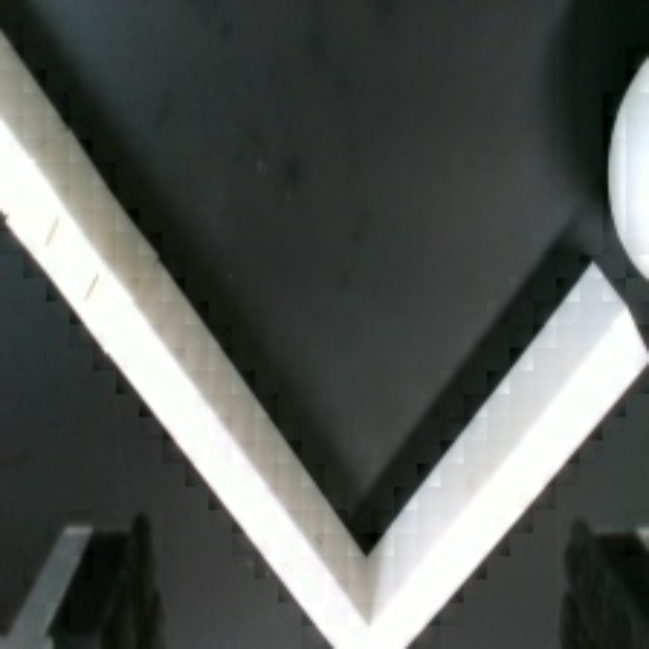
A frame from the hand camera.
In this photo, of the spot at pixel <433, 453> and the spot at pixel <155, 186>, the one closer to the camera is the spot at pixel <155, 186>.
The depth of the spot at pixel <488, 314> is 23.2 centimetres.
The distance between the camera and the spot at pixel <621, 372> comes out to 20.3 centimetres.
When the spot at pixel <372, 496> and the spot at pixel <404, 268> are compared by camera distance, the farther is the spot at pixel <372, 496>.
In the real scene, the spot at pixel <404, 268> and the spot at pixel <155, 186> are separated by 12.2 centimetres, point to point.
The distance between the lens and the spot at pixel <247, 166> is 21.4 centimetres.
